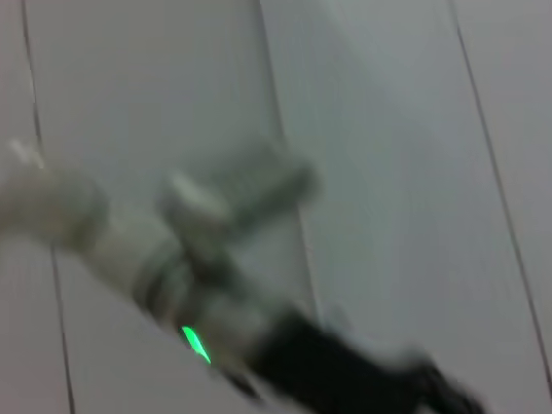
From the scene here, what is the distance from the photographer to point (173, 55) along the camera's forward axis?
3.357ft

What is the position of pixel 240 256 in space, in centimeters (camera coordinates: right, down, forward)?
(-5.9, 8.1, 101.1)

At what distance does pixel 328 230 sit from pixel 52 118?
1.460ft

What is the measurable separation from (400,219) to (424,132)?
12.0 centimetres

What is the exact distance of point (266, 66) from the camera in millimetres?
1111

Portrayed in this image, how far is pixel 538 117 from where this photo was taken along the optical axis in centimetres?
65.3

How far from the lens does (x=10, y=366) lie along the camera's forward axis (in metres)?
0.81

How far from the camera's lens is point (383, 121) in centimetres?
86.3

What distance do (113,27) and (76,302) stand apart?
1.413ft

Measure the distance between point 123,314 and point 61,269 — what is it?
0.11 meters

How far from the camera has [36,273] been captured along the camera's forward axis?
849 millimetres

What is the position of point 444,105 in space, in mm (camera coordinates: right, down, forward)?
(205, -124, 766)

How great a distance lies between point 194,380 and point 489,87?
58.3 cm

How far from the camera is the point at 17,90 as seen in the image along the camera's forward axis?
2.911 ft

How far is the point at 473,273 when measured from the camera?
724mm

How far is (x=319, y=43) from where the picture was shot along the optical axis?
3.278ft

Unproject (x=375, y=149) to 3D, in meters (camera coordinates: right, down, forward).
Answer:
(0.140, -0.081, 0.879)

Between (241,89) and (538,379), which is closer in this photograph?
(538,379)

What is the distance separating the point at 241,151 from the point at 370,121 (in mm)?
254

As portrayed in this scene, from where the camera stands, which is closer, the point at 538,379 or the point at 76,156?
the point at 538,379
